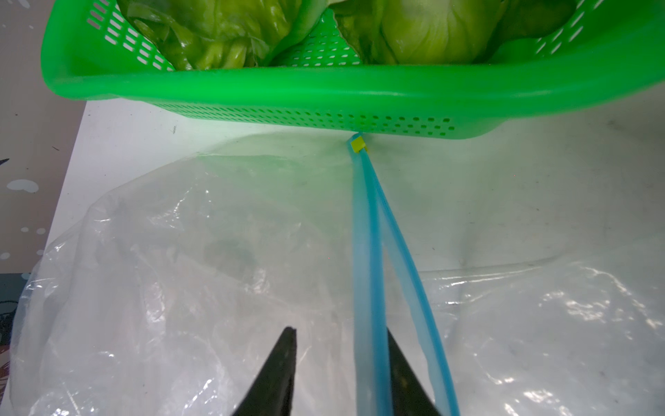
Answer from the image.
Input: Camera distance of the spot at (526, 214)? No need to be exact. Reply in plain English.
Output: 14 centimeters.
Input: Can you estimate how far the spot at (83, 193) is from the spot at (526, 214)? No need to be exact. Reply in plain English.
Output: I'd say 46 centimeters.
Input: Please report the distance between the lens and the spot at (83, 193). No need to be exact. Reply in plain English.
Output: That's 30 centimeters.
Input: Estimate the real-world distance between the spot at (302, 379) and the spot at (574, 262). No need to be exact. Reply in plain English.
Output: Roughly 18 centimeters.
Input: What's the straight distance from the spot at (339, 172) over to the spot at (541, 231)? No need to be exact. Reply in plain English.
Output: Just about 13 centimeters.
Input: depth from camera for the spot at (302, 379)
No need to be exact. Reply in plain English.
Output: Its depth is about 16 centimeters.
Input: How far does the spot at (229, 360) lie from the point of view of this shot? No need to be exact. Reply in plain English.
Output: Close to 18 centimeters.
